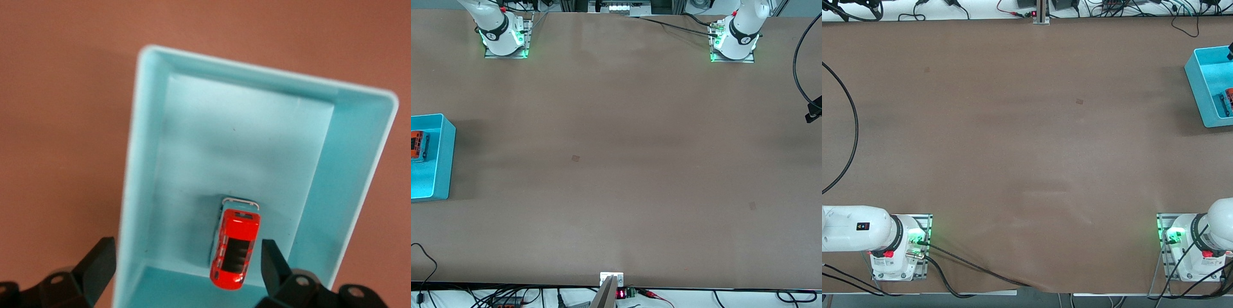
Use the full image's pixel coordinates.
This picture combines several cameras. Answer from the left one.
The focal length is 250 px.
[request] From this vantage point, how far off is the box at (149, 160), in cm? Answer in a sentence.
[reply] Measured from the camera, the box at (149, 160) is 31.3 centimetres away.
